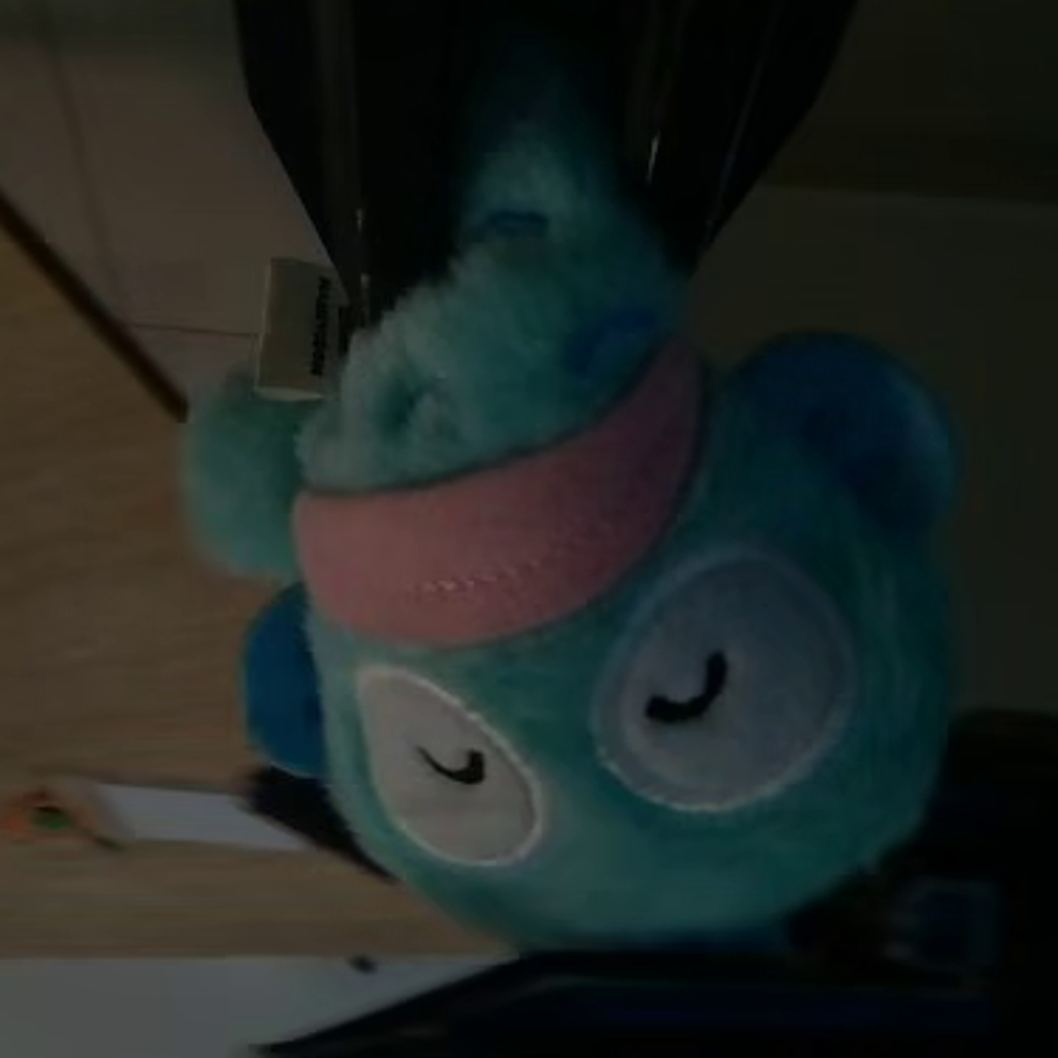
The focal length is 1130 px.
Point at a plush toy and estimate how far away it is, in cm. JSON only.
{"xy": [596, 650], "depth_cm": 7.9}
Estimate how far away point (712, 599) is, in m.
0.080
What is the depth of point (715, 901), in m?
0.096
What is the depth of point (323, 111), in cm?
7.3
